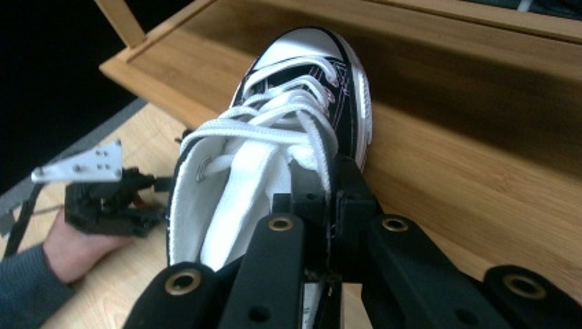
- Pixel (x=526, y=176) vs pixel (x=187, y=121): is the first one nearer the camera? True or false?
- True
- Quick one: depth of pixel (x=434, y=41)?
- Approx. 24.3 cm
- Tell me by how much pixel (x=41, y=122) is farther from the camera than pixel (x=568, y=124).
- Approx. 57.7 cm
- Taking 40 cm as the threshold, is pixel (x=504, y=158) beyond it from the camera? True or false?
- False
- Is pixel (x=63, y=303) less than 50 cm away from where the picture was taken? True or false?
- True
